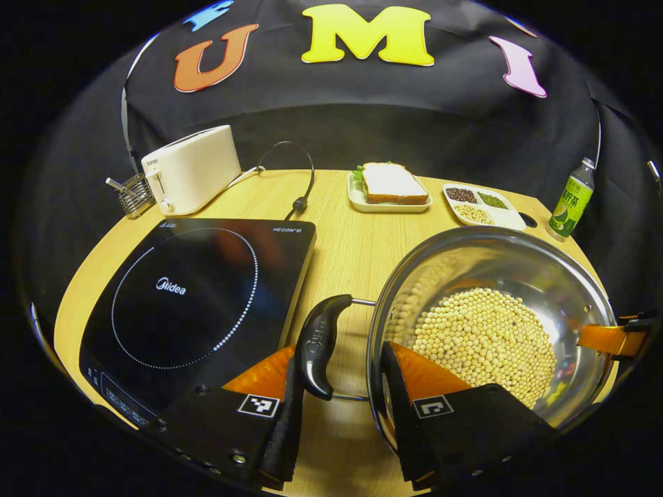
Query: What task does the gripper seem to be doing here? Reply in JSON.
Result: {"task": "gripping or reaching for the handle of a metal pot of beans, possibly to move it"}
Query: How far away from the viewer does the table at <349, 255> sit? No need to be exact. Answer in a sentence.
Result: In this image, the depth of the table at <349, 255> is roughly 27 centimeters.
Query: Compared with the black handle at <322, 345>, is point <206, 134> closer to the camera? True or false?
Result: False.
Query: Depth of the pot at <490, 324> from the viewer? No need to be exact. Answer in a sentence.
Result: From where the picture was taken, the pot at <490, 324> is about 17 centimeters away.
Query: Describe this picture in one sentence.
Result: A gripper with orange fingers is at the side of a metal pot of pale beans on a wooden table, with a black cooktop, a white toaster, a sandwich, a divided dish and a green-labelled bottle around it.
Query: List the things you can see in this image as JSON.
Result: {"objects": ["black induction cooktop", "metal pot", "pale round beans", "white toaster", "power cord", "sandwich on a plate", "divided dish with beans", "bottle with green label", "wire mesh holder", "wooden table", "black cloth backdrop", "colourful letters", "gripper fingers"]}
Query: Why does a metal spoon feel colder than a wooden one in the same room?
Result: Metal conducts heat away from your hand faster than wood does.
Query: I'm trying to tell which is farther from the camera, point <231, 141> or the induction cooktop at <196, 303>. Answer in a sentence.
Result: Between point <231, 141> and the induction cooktop at <196, 303>, the more distant from the lens is point <231, 141>.
